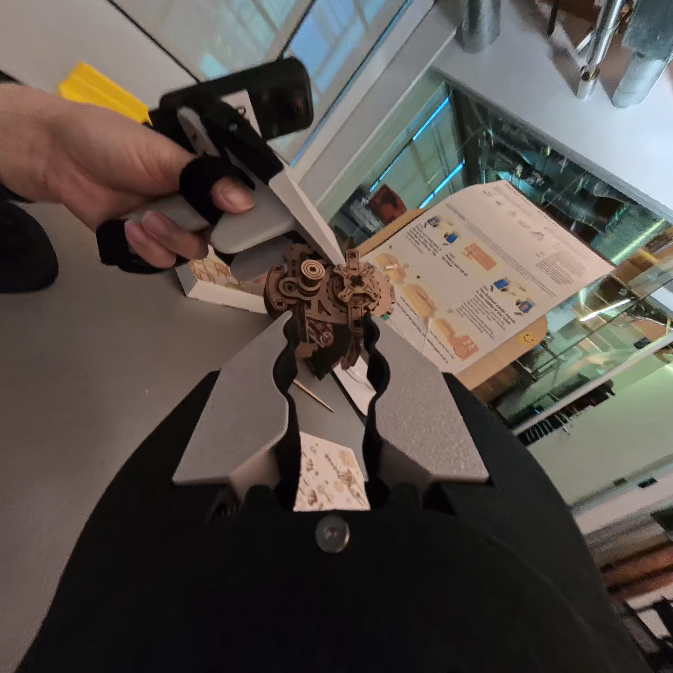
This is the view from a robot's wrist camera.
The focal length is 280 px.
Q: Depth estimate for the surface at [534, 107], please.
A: 238.6 cm
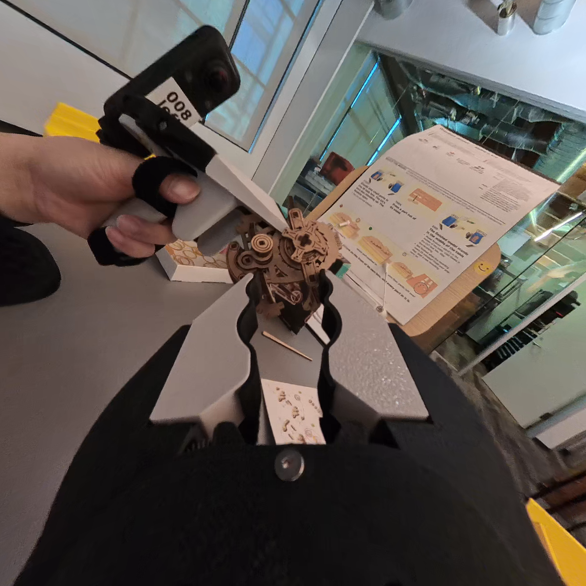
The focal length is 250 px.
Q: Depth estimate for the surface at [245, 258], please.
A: 15.4 cm
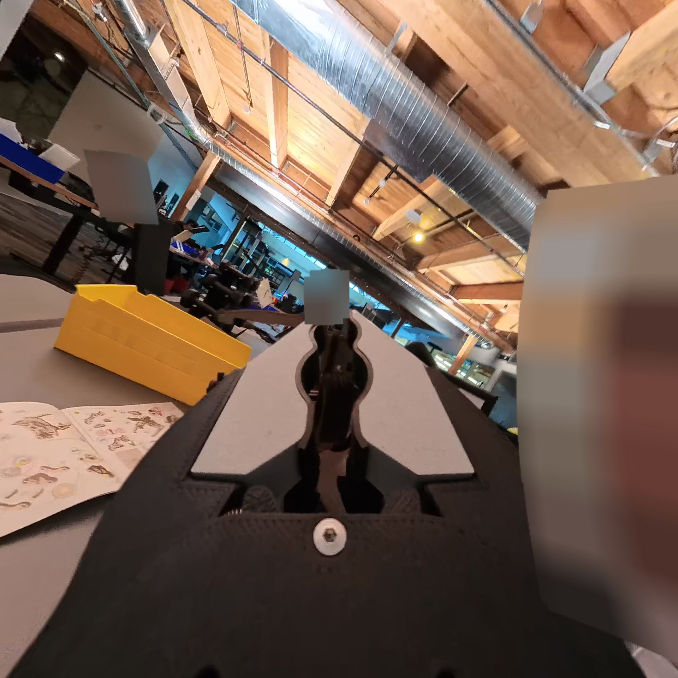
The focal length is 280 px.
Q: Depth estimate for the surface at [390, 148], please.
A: 251.7 cm
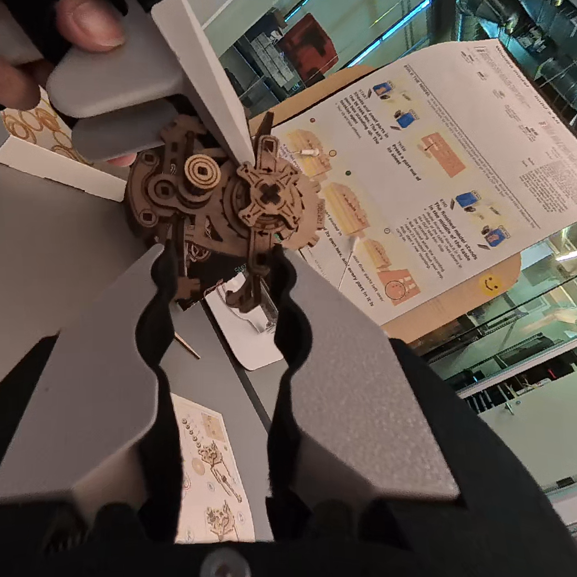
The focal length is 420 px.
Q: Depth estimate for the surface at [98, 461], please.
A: 6.4 cm
